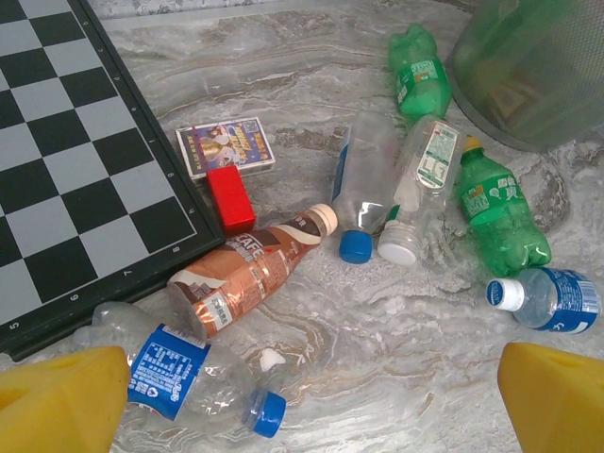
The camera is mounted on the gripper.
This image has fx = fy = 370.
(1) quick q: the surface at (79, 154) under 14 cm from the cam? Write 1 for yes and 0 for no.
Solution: 0
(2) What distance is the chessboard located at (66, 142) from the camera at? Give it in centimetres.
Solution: 31.7 cm, roughly.
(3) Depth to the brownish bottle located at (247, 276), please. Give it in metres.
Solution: It's 0.288 m away.
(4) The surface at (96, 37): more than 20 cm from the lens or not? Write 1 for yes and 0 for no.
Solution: 1
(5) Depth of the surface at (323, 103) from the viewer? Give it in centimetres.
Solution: I'd say 45.5 cm.
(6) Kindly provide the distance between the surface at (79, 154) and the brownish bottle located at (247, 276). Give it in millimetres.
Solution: roughly 182 mm
